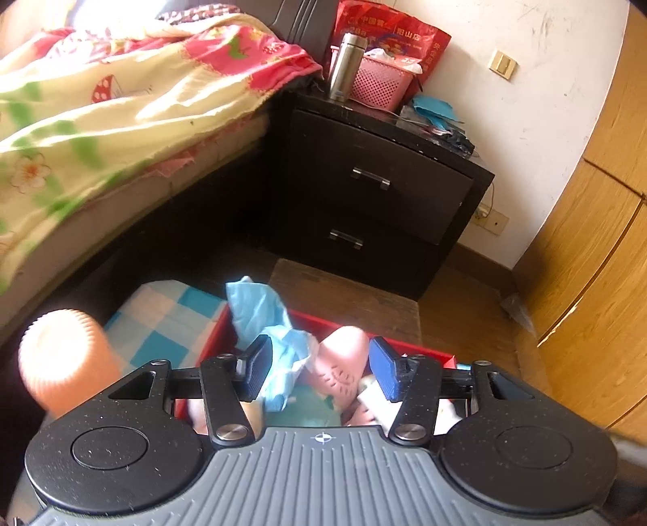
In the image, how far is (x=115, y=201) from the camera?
0.293 meters

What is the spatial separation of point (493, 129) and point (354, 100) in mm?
523

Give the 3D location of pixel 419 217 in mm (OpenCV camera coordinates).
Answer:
(232, -135, 689)

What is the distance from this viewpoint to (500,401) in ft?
0.217

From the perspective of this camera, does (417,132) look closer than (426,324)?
Yes

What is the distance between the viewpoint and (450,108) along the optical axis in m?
0.804

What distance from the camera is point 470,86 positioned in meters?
0.778

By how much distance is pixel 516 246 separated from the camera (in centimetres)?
104.5

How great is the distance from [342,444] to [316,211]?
0.732 m

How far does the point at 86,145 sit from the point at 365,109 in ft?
2.044

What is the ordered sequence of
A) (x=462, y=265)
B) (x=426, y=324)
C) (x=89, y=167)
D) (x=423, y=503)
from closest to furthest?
1. (x=423, y=503)
2. (x=89, y=167)
3. (x=426, y=324)
4. (x=462, y=265)

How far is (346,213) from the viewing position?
2.442 feet

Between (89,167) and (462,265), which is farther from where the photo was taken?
(462,265)

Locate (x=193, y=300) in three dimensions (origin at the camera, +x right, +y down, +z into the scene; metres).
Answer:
(-0.172, 0.035, 0.379)

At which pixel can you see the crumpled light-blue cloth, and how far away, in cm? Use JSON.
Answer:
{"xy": [259, 312], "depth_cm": 30.2}

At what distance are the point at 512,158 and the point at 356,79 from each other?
0.627 m

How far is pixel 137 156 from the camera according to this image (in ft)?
0.980

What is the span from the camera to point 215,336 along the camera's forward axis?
0.274m
